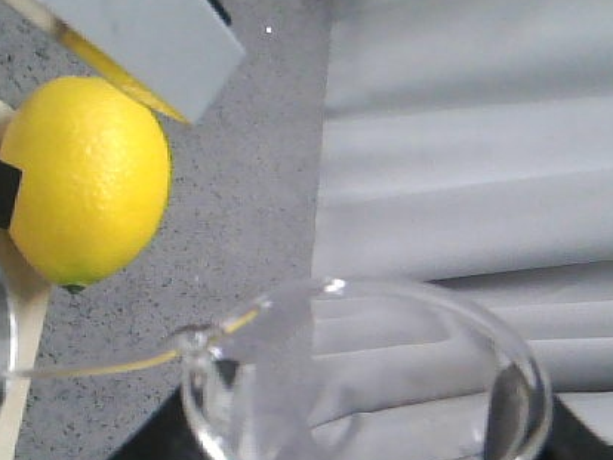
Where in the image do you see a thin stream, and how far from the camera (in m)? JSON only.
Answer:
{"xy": [99, 364], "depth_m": 0.393}

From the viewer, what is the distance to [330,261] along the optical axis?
67.8cm

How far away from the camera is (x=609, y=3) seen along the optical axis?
651mm

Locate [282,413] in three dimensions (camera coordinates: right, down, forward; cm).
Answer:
(-0.4, 3.2, 12.9)

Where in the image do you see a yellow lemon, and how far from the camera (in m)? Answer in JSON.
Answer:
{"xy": [88, 181], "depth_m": 0.281}

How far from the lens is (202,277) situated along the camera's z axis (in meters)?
0.49

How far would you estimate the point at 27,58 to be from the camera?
1.169 ft

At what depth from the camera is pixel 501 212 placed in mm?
624

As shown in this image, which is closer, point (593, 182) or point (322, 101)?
point (593, 182)

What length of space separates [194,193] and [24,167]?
21.1 cm

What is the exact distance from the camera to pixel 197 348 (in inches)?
4.64

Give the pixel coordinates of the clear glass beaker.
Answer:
(364, 437)

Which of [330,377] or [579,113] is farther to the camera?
[579,113]

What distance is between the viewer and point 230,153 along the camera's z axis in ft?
1.78

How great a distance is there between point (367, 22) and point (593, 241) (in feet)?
1.09

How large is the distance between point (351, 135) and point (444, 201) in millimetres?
133

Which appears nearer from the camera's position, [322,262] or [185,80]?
[185,80]

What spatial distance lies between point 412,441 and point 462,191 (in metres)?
0.54

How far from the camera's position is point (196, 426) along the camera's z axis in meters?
0.10

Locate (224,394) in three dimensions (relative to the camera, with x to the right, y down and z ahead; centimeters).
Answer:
(-1.3, 2.6, 11.8)
